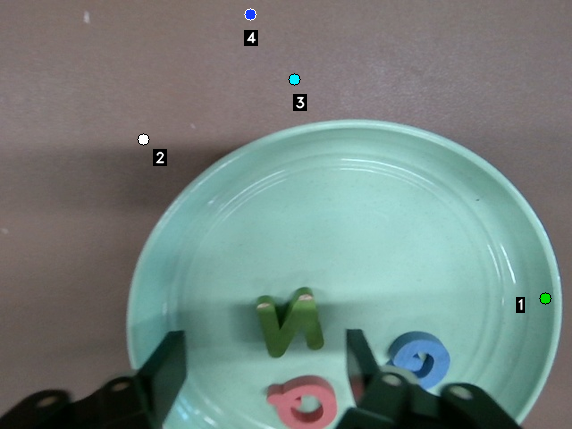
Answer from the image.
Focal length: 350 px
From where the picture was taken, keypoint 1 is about 0.157 m away.
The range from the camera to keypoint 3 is 0.157 m.
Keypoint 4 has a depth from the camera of 0.151 m.
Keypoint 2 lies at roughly 0.162 m from the camera.
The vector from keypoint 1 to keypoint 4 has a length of 0.184 m.
